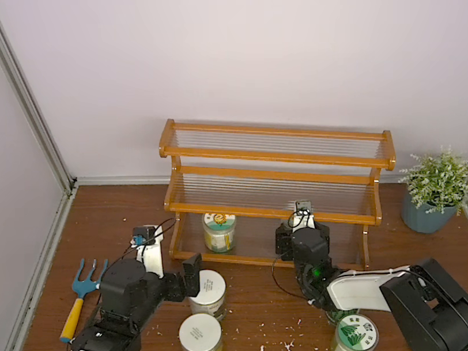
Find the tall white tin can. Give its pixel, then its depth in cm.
(200, 334), 82.6 cm
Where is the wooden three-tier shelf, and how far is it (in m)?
(257, 177), 0.978 m
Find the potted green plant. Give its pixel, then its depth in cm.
(425, 206), 101.1 cm
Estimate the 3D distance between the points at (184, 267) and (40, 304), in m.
0.480
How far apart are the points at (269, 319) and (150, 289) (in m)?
0.348
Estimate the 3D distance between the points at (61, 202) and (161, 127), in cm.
53.4
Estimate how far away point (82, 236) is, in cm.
113.6
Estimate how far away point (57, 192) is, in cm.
125.4
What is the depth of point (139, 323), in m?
0.659
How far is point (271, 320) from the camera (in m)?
0.953
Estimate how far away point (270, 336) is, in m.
0.927
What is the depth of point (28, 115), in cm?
105.2
